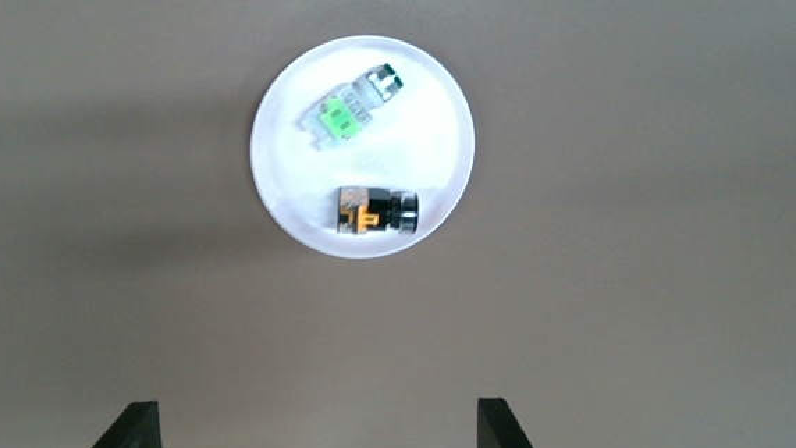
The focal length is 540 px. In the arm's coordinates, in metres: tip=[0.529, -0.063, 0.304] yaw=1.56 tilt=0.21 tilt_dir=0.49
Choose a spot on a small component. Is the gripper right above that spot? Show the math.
Small component: at (368, 210)
Where the gripper would land: (300, 179)
Offset right in the image: about 0.053 m
Offset up in the image: about -0.020 m
Image right, in the arm's axes = (cos(yaw), sin(yaw)) = (cos(1.56), sin(1.56)) = (0.011, 1.000)
Image up, in the arm's axes = (-sin(yaw), cos(yaw)) = (-1.000, 0.011)
Move = offset right * image right + offset up * image up = 0.053 * (0.011, 1.000) + (-0.020) * (-1.000, 0.011) = (0.021, 0.053) m
Target = tip + move = (0.529, -0.063) + (0.021, 0.053) = (0.550, -0.010) m
Distance to move = sqrt(0.021^2 + 0.053^2) = 0.057 m
Lined up (within 0.02 m)? 0.057 >= 0.02, so no
